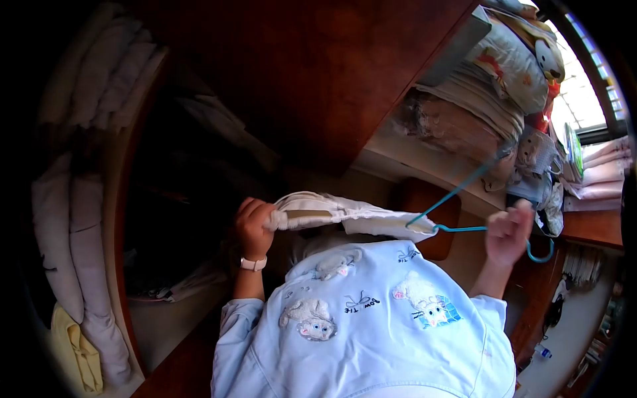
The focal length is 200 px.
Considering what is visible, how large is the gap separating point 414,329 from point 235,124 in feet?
2.21

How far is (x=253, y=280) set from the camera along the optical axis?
333mm

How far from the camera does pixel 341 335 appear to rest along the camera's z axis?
192mm

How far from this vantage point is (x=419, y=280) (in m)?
0.24

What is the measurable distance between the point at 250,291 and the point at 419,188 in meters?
1.05

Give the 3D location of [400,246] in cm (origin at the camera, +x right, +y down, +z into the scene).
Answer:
(15.3, 8.9, 35.2)

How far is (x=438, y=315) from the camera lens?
185 millimetres

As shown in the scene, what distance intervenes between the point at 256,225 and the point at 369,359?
245 millimetres

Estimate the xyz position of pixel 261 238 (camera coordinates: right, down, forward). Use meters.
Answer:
(-0.093, 0.063, 0.315)

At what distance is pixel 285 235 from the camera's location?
0.61 meters

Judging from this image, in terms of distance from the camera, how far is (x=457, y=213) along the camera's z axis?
1.01m

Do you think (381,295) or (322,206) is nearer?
(381,295)

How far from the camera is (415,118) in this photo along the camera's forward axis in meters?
0.57

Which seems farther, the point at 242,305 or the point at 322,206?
the point at 322,206

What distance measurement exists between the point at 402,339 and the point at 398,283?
8.4 cm

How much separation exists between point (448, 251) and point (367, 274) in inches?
40.74

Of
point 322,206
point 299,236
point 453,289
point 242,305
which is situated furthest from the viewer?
point 299,236

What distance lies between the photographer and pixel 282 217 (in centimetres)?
31.5

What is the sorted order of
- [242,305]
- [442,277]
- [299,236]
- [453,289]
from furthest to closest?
[299,236]
[242,305]
[442,277]
[453,289]

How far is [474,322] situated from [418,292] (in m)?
0.10

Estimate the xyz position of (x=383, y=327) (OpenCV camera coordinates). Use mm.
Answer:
(73, 147, 190)

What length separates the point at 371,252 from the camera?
338 mm

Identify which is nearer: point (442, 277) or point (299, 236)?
point (442, 277)
